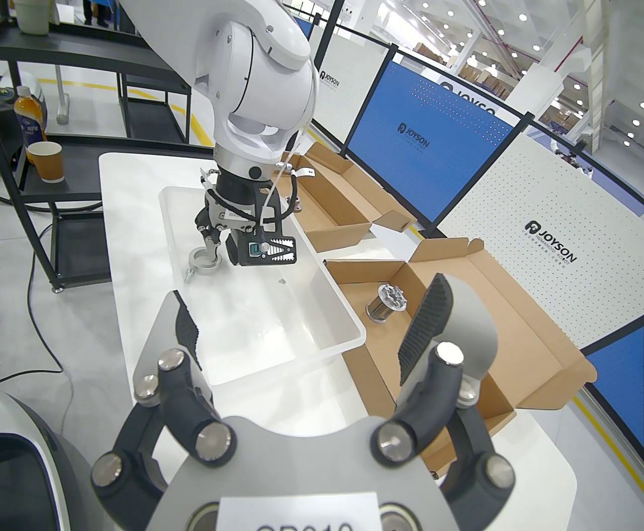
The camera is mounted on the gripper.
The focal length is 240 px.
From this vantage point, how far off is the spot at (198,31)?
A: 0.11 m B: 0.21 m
B
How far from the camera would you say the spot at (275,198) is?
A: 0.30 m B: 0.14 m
A
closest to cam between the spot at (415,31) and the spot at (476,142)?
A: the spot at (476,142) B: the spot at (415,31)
A
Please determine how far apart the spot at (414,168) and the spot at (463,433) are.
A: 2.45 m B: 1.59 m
A
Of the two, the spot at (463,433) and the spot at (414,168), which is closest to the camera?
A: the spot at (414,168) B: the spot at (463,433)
B
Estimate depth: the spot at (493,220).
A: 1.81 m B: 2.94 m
A
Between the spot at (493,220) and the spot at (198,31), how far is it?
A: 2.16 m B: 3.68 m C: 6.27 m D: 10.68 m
A
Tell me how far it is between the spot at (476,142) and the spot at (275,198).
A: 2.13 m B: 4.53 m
A
